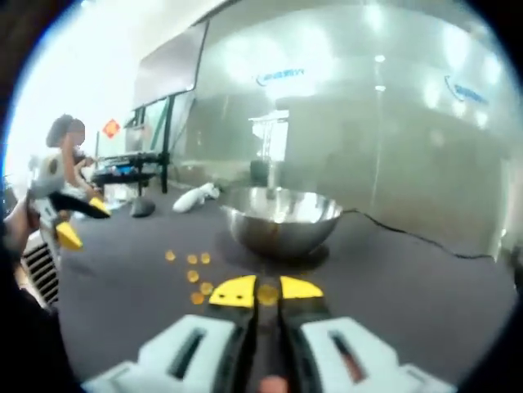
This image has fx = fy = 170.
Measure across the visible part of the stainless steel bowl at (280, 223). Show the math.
Actual span ≈ 13.8 cm
Opposite edges: (228, 220), (335, 225)
Span in the image = sqrt((335 - 228)^2 + (225 - 220)^2) = 107 px
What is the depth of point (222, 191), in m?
0.717
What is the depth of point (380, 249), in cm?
29.8
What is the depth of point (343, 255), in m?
0.282
